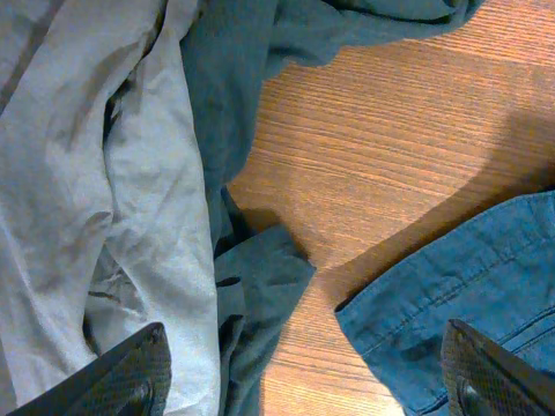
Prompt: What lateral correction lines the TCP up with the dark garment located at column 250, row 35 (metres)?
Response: Just about 0.033 metres left.

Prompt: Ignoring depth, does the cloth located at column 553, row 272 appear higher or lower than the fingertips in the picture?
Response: In the picture, the cloth located at column 553, row 272 appears higher than the fingertips.

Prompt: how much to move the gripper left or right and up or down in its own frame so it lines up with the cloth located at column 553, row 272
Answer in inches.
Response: Shift 7.1 inches right and 3.6 inches down.

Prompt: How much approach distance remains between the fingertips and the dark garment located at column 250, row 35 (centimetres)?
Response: 16.5 centimetres ahead.

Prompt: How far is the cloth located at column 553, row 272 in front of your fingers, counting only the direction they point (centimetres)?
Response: Looks like 15.6 centimetres.

